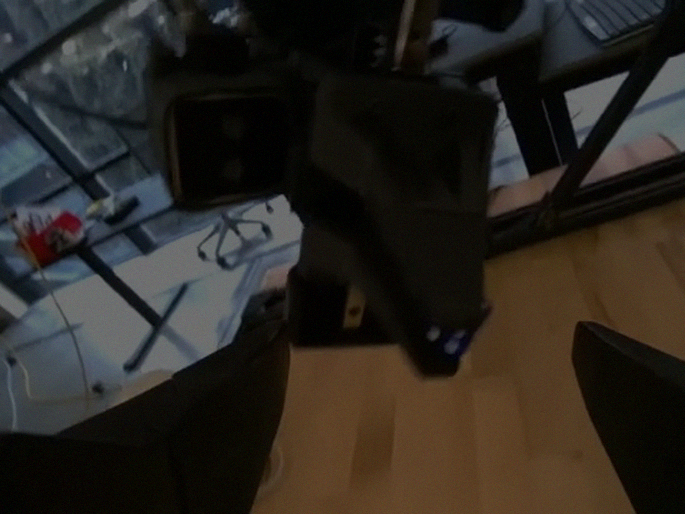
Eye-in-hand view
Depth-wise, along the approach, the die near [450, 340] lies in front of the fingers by 2.7 cm.
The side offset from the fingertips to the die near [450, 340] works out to 1.0 cm right.
